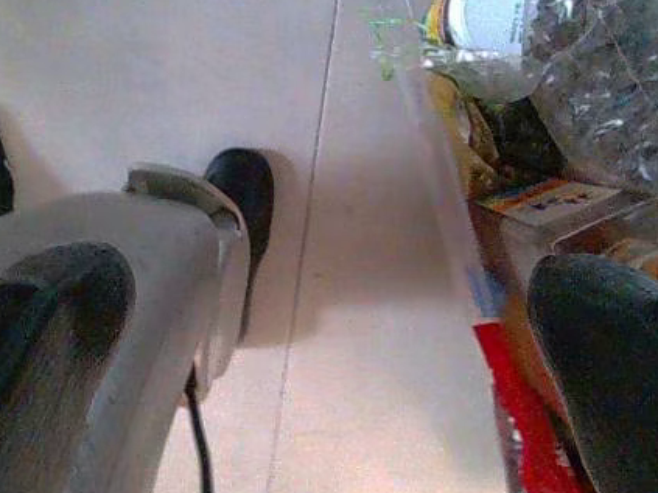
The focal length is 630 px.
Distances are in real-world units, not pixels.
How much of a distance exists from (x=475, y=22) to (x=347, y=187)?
0.273 m

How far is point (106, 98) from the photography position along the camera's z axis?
0.586m

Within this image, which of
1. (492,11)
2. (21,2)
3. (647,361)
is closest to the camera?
(647,361)

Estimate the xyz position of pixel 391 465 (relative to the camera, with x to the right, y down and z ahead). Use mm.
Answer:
(66, 235, 690)

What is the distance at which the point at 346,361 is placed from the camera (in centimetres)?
66.3

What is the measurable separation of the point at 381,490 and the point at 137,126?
0.462 metres

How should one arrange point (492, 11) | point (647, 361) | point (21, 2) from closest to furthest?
point (647, 361) → point (492, 11) → point (21, 2)

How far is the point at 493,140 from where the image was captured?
413 mm

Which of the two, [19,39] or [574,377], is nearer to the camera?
[574,377]

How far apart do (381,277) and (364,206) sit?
7.6 cm

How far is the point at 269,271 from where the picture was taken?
2.113 ft

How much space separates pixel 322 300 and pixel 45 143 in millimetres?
314

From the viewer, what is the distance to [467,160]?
1.345ft

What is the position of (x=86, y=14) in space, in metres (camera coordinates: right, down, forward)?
(-0.226, -0.216, 0.568)

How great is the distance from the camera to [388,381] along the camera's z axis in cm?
66.7

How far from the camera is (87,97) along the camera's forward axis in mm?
584

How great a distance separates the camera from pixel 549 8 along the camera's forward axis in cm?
32.4

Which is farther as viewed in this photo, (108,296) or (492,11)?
(492,11)

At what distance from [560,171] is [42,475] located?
1.182ft

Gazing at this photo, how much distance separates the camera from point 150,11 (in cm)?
57.2

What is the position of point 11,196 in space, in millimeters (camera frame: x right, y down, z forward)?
(-305, -48, 587)

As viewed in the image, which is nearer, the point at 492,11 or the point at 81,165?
the point at 492,11

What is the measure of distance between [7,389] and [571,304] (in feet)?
0.246
